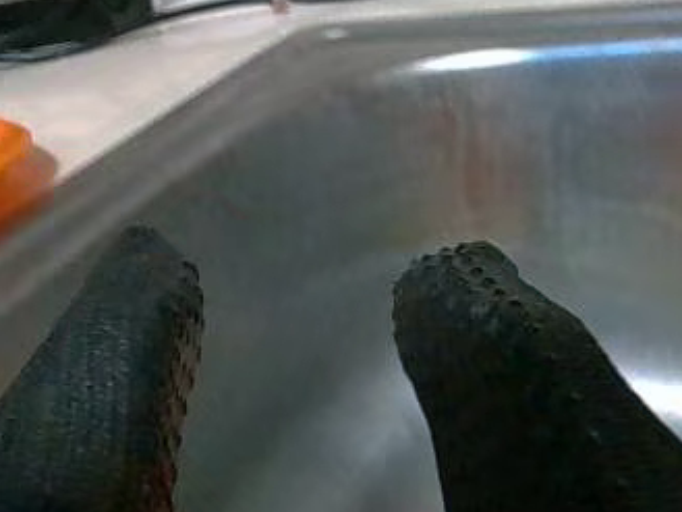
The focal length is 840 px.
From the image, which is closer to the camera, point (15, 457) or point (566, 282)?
point (15, 457)

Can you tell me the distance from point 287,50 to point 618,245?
176 millimetres

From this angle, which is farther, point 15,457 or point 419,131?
point 419,131

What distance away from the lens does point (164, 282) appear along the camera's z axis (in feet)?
0.29

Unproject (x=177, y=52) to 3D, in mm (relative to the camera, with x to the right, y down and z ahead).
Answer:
(-90, -112, 439)

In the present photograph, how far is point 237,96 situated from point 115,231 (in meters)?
0.11

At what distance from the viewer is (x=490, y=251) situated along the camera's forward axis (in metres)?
0.10

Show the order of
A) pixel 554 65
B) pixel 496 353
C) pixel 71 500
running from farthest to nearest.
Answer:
pixel 554 65
pixel 496 353
pixel 71 500

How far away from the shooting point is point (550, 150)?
0.36 metres

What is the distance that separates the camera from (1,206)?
28.1 cm

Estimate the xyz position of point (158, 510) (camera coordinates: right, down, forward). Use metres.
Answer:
(-0.015, 0.021, 0.068)

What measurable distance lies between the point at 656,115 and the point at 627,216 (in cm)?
4.5

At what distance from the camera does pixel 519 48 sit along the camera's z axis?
34.9cm

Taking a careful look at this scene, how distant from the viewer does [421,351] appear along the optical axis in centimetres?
10.0

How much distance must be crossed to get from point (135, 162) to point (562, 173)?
0.18 m

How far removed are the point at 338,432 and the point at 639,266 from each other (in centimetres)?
14.8

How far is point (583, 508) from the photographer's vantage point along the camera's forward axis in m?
0.07

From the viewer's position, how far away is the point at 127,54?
45.7cm

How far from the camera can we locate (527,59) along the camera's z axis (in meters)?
0.35

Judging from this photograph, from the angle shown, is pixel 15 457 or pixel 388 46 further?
pixel 388 46

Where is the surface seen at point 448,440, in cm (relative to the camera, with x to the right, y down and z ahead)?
(1.2, 2.0, 9.3)

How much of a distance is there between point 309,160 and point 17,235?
131 mm

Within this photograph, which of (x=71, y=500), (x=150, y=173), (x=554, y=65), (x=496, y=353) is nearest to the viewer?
(x=71, y=500)
